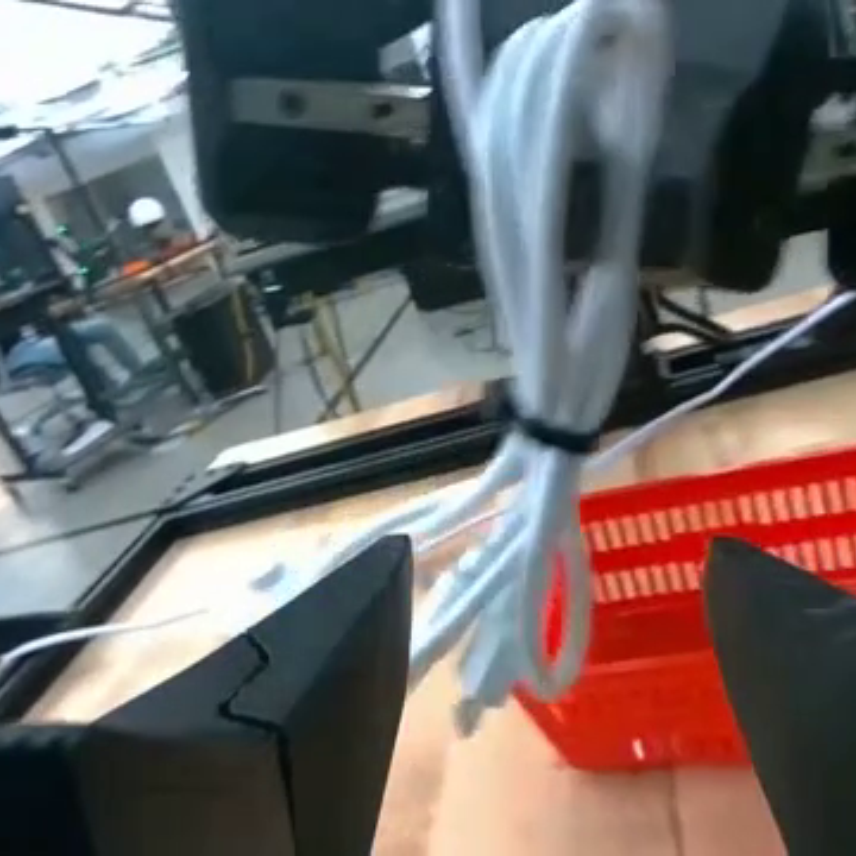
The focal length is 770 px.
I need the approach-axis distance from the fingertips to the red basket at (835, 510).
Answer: 267 millimeters
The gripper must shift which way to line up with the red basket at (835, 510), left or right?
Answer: right
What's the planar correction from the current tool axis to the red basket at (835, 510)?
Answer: 168 millimeters to the right / 118 millimeters down
